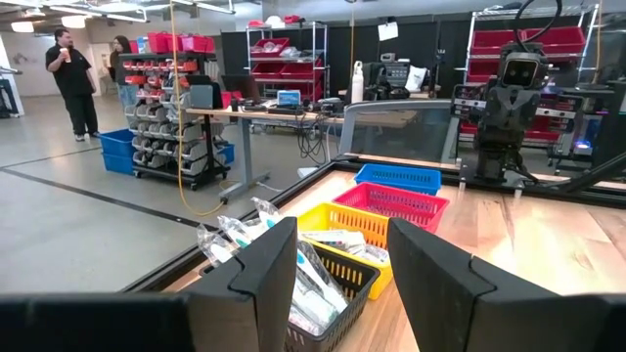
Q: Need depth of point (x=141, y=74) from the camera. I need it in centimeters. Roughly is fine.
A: 312 cm.
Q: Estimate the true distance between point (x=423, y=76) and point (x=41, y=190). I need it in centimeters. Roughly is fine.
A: 472 cm.
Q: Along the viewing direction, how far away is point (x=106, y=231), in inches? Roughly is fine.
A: 89 in.
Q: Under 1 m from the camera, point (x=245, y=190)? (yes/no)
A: No.
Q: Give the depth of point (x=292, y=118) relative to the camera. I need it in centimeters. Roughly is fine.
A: 222 cm.
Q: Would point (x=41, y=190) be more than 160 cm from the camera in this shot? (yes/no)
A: Yes.
